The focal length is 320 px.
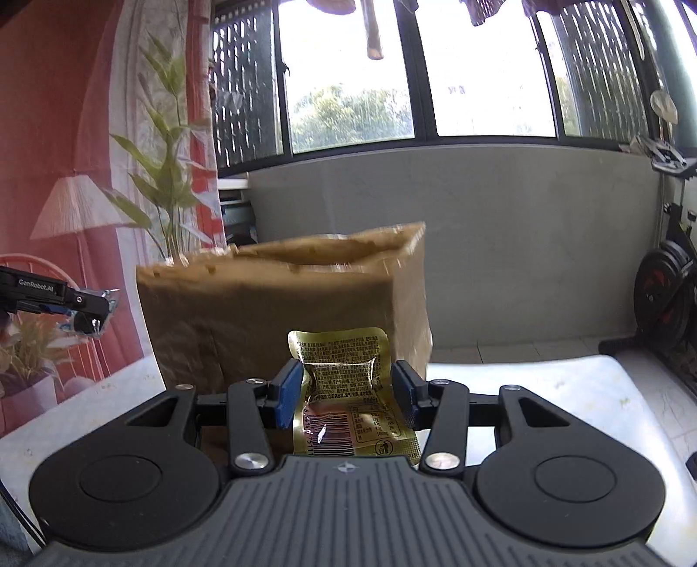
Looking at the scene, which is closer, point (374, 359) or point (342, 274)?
point (374, 359)

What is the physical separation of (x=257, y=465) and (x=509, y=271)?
5.226 ft

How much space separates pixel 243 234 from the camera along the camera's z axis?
1.440 m

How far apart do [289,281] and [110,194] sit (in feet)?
2.061

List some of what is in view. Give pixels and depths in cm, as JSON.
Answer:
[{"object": "flat gold foil packet", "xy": [344, 384], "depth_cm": 13.9}]

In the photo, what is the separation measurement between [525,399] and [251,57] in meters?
2.168

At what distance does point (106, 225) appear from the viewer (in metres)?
0.568

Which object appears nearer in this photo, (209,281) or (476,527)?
(476,527)

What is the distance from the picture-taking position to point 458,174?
1356 mm

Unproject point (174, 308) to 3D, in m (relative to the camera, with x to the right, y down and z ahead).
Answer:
(-0.172, 0.019, 0.293)

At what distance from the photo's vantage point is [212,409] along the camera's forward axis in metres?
0.086

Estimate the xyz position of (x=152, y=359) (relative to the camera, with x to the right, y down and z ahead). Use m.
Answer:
(-0.426, 0.156, 0.614)

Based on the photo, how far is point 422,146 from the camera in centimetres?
145.6

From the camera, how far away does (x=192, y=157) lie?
31.68 inches

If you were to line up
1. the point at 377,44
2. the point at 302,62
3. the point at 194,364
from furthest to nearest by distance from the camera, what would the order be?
the point at 302,62, the point at 377,44, the point at 194,364

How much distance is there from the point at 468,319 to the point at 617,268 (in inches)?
35.08

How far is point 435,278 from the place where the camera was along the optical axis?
1.525m

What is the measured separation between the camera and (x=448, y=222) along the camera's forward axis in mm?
1431
